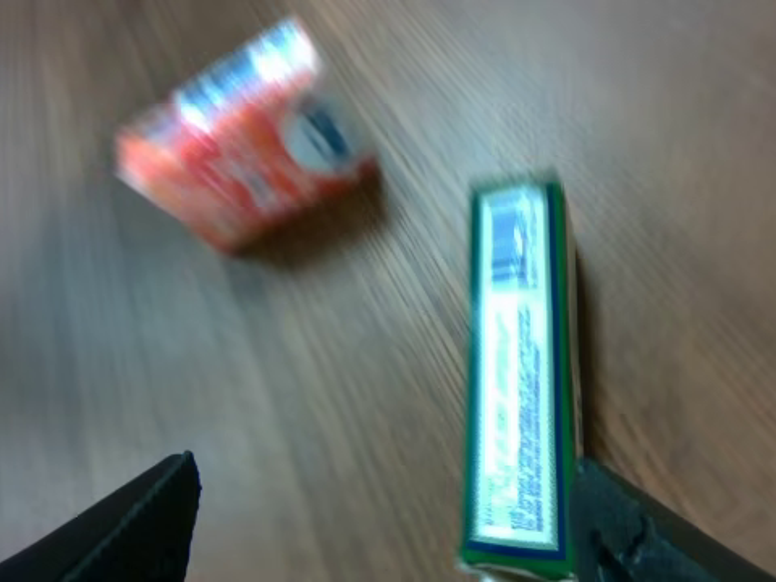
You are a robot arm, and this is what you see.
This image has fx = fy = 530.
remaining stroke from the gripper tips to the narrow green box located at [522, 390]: 2.8 cm.
